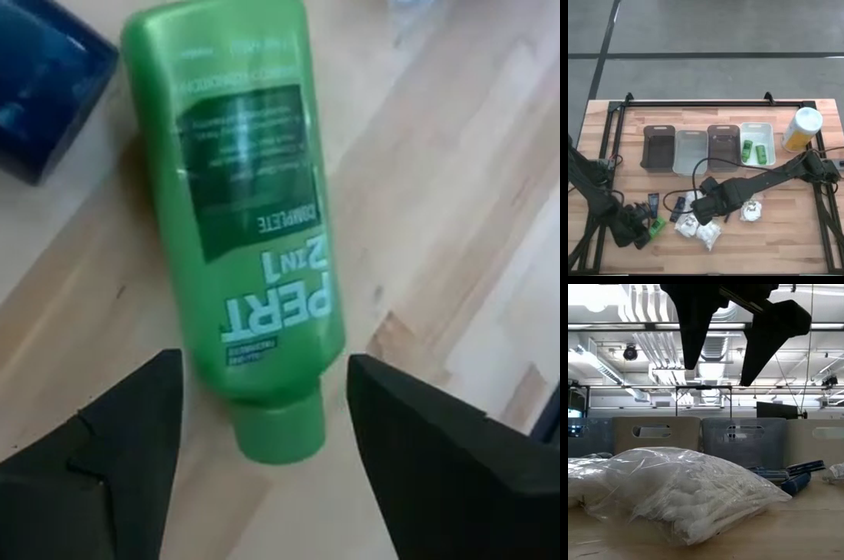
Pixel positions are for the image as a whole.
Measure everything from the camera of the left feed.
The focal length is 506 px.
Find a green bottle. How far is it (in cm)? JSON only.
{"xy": [240, 202], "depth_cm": 9.5}
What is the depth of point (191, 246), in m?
0.098
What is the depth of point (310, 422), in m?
0.114
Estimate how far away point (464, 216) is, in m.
0.160
